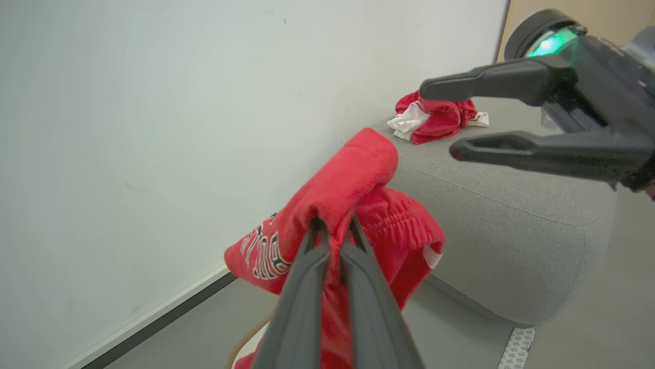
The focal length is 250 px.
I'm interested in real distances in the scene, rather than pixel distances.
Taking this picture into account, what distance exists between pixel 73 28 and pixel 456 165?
67.0 centimetres

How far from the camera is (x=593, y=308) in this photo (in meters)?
0.56

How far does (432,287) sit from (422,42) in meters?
0.85

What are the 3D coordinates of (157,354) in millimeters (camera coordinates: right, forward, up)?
(-396, 565, -371)

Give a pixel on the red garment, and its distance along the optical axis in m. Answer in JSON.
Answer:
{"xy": [348, 184], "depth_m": 0.101}

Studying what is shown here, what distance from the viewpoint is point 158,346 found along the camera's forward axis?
1.909 feet

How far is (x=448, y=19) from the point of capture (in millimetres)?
963

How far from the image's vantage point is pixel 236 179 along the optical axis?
61.2cm

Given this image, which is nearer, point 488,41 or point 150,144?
point 150,144

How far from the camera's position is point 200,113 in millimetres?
501

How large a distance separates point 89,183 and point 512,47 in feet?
1.98

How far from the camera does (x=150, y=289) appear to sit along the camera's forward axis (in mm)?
565

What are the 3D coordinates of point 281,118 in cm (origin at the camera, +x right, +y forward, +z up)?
(-11.6, 63.2, 19.8)

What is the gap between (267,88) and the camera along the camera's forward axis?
0.58 meters

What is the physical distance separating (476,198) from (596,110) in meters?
0.36

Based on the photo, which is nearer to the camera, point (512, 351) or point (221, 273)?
point (512, 351)

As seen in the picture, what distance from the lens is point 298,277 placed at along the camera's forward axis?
2.79 inches

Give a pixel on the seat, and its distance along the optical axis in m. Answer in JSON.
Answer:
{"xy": [511, 215], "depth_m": 0.410}

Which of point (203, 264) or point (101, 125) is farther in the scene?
point (203, 264)
